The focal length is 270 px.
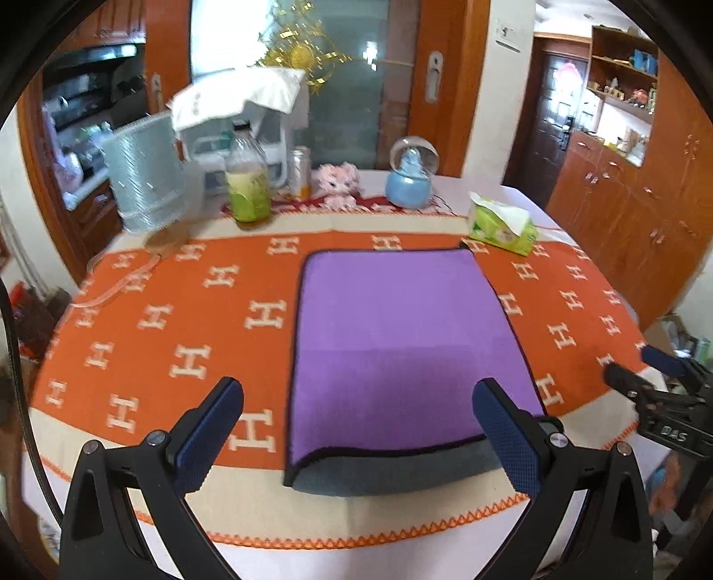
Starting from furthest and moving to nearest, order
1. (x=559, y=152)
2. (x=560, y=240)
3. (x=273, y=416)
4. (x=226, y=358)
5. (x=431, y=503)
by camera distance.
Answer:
(x=559, y=152) → (x=560, y=240) → (x=226, y=358) → (x=273, y=416) → (x=431, y=503)

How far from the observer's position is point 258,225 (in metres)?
0.463

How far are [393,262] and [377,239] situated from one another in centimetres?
7.3

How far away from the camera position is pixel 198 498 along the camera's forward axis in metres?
0.179

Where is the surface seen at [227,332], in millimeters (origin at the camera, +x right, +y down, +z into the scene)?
(-158, 37, 315)

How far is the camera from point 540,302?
1.260 ft

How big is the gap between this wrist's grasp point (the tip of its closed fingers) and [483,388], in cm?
6.1

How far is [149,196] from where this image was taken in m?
0.315

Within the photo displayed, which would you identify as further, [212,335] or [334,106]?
[334,106]

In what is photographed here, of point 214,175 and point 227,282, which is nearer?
point 227,282

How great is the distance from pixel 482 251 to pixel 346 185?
0.295 meters

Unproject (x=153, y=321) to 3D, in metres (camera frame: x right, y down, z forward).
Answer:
(-0.288, 0.026, 0.314)

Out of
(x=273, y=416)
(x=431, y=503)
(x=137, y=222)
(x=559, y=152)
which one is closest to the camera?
(x=431, y=503)

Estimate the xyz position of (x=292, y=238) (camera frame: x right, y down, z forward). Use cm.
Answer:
(-10.7, -11.1, 45.7)

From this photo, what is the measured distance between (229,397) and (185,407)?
21.2 centimetres

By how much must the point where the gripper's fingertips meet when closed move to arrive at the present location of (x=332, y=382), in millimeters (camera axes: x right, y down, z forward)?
(-23, 48, 147)

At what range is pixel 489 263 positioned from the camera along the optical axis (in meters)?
0.444

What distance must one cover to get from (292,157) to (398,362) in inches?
17.37

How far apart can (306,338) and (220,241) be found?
0.271 metres

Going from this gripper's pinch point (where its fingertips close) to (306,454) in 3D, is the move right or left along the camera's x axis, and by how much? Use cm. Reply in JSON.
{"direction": "left", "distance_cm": 4.4}

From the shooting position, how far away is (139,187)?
0.297m

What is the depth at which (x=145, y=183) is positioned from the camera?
29.9 centimetres

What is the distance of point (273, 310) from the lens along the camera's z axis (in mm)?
345

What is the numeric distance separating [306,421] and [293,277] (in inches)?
8.32

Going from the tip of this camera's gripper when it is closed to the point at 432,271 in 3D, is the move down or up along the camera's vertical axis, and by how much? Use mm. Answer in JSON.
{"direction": "up", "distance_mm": 82}

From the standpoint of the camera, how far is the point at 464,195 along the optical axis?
2.143ft

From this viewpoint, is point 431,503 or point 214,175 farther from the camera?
point 214,175
